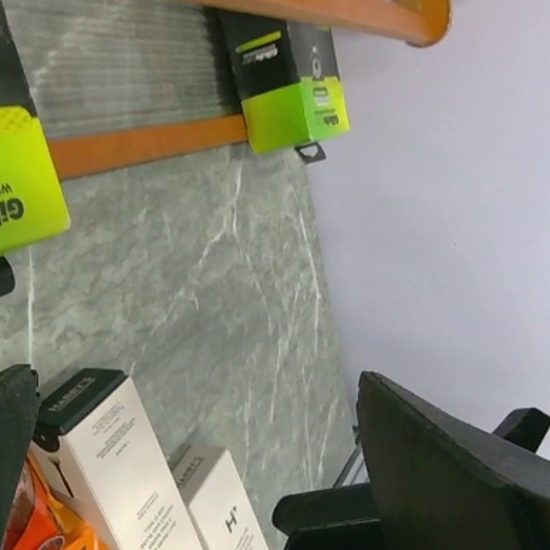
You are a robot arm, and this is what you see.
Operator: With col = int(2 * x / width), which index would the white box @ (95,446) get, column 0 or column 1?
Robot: column 0
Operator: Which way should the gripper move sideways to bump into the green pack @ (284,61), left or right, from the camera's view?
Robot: right
